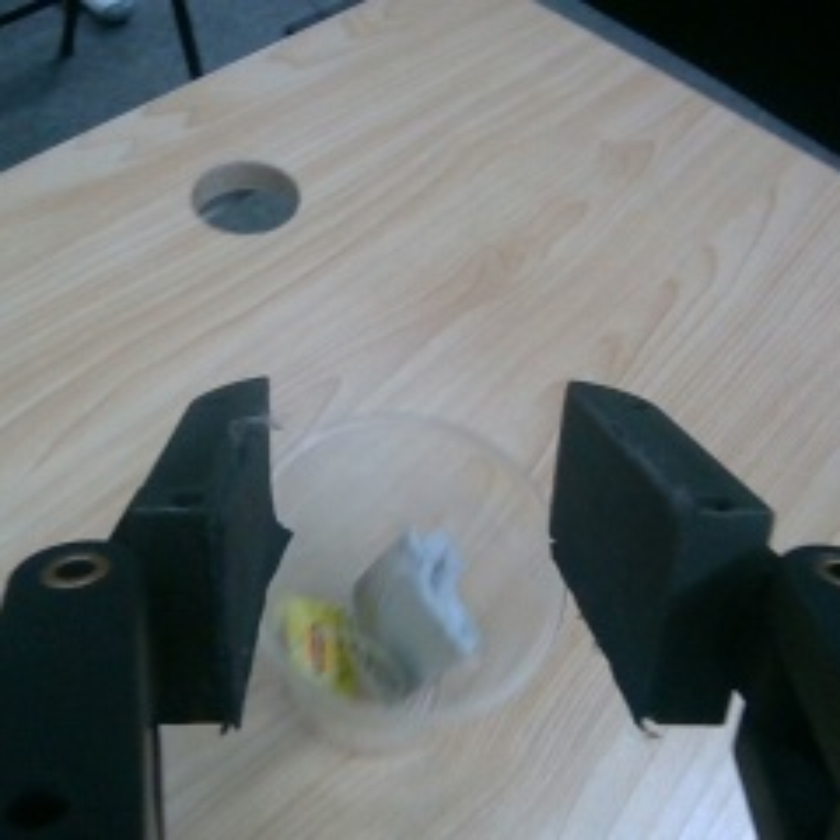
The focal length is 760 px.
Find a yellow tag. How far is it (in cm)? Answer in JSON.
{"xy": [316, 621], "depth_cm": 23.5}
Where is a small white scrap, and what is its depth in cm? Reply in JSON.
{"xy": [414, 621], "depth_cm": 20.4}
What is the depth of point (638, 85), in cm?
42.1
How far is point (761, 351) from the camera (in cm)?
32.6
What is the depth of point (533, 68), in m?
0.424
